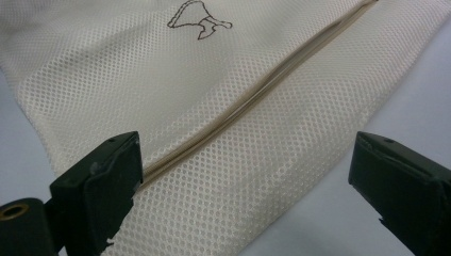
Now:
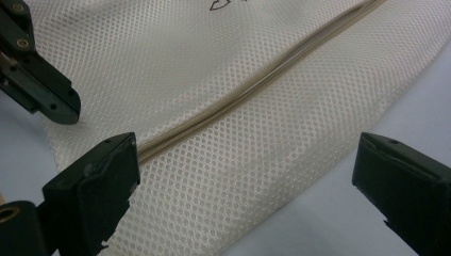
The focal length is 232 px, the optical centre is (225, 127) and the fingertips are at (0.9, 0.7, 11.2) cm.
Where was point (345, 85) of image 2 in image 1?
[327, 99]
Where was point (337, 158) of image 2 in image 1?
[325, 169]
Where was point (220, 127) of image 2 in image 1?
[212, 149]
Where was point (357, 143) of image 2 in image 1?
[351, 146]
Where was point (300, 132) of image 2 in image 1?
[287, 148]
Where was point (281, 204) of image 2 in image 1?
[273, 219]
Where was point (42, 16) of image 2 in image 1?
[45, 61]
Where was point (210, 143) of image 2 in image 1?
[203, 165]
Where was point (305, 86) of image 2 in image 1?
[290, 103]
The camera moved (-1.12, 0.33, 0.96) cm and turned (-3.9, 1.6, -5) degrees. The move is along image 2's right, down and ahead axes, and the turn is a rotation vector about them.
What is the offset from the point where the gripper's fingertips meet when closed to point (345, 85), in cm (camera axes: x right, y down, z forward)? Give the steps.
In image 1: (327, 99)
Lens distortion: small
With the camera's turn undone = (327, 99) rotated by (3.9, -1.6, 5) degrees = (323, 92)
Disparity in x = 323 - 345 = -22 px
Pixels from centre = 323 - 225 = 98 px
Depth = (focal length · move right - pixels from centre · move ahead) / disparity = (232 · (-1.12) - 98 · 0.96) / (-22) = (-259.84 - 94.08) / (-22) = -353.92 / (-22) = 16.1 cm
Right of the camera = (x - centre x) · depth / focal length = (345 - 225) · 16.1 / 232 = 8.3 cm
Down from the camera = (y - centre y) · depth / focal length = (85 - 127) · 16.1 / 232 = -2.9 cm
Offset = (right, down, depth) - fingertips = (8.3, -2.9, 16.1) - (0.9, 0.7, 11.2) = (7.4, -3.6, 4.9) cm
Would the fingertips close on that exact spot? no
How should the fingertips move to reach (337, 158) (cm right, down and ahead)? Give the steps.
In image 1: (325, 169)
Lens distortion: small
With the camera's turn undone = (325, 169) rotated by (3.9, -1.6, 5) degrees = (313, 161)
Disparity in x = 313 - 337 = -24 px
Pixels from centre = 313 - 225 = 88 px
Depth = (focal length · move right - pixels from centre · move ahead) / disparity = (232 · (-1.12) - 88 · 0.96) / (-24) = (-259.84 - 84.48) / (-24) = -344.32 / (-24) = 14.3 cm
Right of the camera = (x - centre x) · depth / focal length = (337 - 225) · 14.3 / 232 = 6.9 cm
Down from the camera = (y - centre y) · depth / focal length = (158 - 127) · 14.3 / 232 = 1.9 cm
Offset = (right, down, depth) - fingertips = (6.9, 1.9, 14.3) - (0.9, 0.7, 11.2) = (6.0, 1.2, 3.1) cm
Would the fingertips close on that exact spot? no
